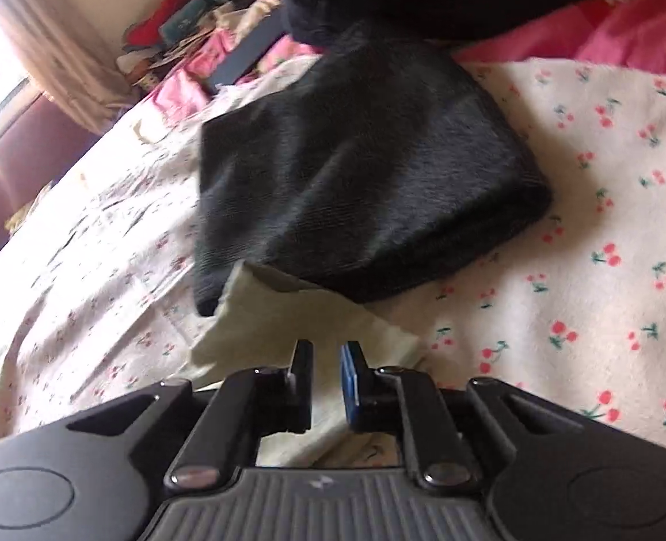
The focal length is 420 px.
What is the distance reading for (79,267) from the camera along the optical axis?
0.518 m

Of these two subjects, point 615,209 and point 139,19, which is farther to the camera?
point 139,19

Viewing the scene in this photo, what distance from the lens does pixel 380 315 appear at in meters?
0.249

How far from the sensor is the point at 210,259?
0.929ft

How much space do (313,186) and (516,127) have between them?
14.1cm

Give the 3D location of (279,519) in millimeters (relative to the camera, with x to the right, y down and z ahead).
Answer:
(-6, 32, 47)

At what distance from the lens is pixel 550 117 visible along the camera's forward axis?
230 mm

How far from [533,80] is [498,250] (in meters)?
0.123

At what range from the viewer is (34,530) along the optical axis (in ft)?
0.121

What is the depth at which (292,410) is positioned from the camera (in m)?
0.096

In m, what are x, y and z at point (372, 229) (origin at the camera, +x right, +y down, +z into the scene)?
(0.023, -0.024, 0.252)

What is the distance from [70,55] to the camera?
160.0cm

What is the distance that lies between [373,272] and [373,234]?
2.2 centimetres

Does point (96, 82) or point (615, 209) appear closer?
point (615, 209)

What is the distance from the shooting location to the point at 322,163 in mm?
287

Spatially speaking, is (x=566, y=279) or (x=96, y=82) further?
(x=96, y=82)

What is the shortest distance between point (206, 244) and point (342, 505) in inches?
10.29

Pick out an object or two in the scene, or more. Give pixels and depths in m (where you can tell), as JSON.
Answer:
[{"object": "pants", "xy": [281, 322]}, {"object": "dark grey folded garment", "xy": [360, 183], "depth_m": 0.269}]
